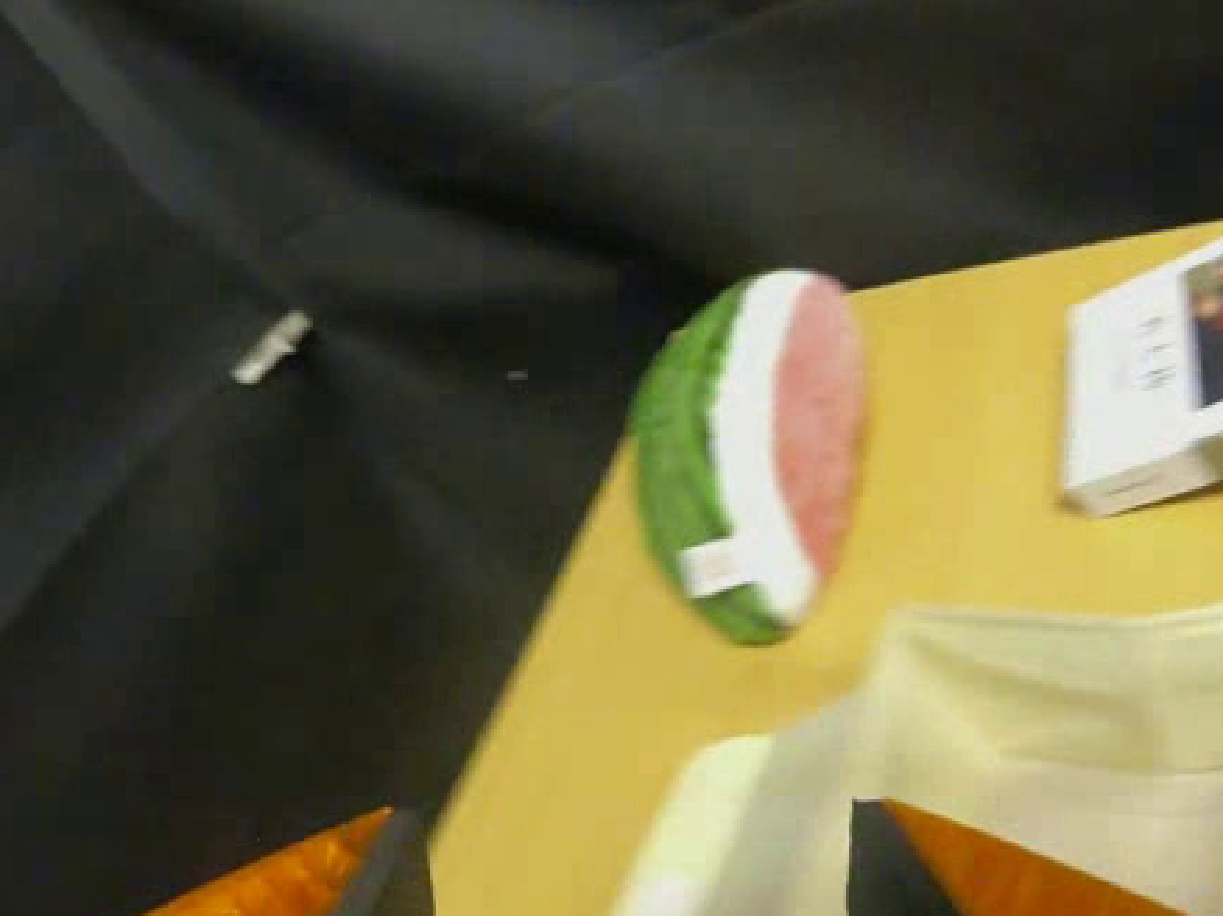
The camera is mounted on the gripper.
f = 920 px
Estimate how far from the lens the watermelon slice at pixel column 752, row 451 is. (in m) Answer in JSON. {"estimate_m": 0.543}
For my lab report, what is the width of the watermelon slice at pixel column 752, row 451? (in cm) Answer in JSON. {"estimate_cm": 14.3}
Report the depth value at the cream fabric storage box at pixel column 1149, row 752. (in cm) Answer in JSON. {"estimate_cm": 32.8}
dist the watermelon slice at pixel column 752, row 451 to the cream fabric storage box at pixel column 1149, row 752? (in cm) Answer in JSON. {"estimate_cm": 30.1}
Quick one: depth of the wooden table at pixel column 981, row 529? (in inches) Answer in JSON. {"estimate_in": 21.3}
